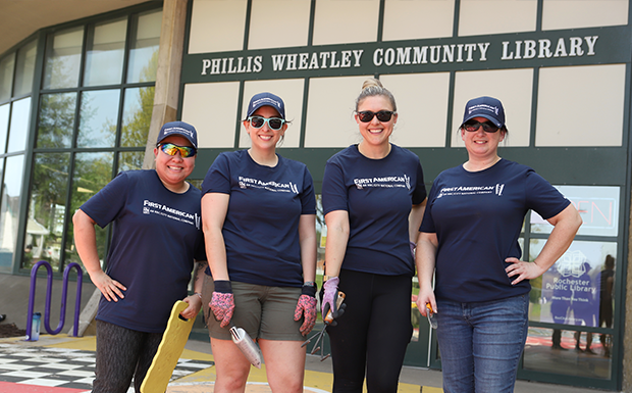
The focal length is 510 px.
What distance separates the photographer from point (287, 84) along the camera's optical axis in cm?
750

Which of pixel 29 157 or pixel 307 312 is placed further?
pixel 29 157

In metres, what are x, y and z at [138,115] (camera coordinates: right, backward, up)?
(-3.19, -9.20, 1.44)

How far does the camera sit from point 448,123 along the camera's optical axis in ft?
21.8

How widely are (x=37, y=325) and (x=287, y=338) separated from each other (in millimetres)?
5605

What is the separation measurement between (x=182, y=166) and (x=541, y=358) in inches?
201

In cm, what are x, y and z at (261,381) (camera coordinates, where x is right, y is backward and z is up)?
(-52, -490, -176)

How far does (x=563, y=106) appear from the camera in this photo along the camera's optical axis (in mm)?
6168

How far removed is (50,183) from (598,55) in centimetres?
957

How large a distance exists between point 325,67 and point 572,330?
15.1 feet

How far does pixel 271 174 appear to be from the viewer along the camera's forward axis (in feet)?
8.41

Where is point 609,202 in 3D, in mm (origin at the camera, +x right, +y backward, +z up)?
(3374, -5902, -70)

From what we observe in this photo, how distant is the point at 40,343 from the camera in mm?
6613

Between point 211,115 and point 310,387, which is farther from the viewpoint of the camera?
point 211,115

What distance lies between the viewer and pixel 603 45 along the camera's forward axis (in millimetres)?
6070

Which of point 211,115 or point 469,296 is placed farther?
point 211,115

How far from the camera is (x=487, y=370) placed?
2.22m

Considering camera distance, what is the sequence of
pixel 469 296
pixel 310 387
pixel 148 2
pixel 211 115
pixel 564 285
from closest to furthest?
pixel 469 296 → pixel 310 387 → pixel 564 285 → pixel 211 115 → pixel 148 2

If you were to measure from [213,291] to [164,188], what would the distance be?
63cm

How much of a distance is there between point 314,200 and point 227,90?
552cm

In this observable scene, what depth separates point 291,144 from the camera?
24.2ft

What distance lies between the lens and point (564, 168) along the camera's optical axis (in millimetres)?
6078

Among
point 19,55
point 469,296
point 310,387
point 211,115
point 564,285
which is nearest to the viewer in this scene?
point 469,296
